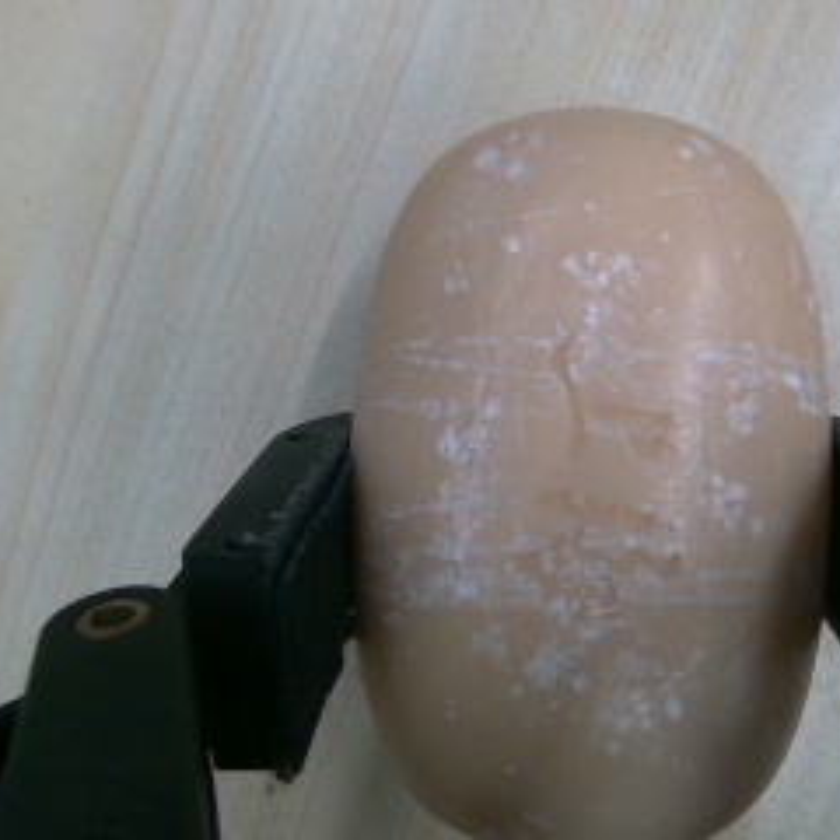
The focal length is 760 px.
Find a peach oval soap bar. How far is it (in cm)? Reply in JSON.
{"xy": [593, 414], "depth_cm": 7.2}
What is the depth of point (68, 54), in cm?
12.4
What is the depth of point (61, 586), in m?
0.12
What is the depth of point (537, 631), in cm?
7.2
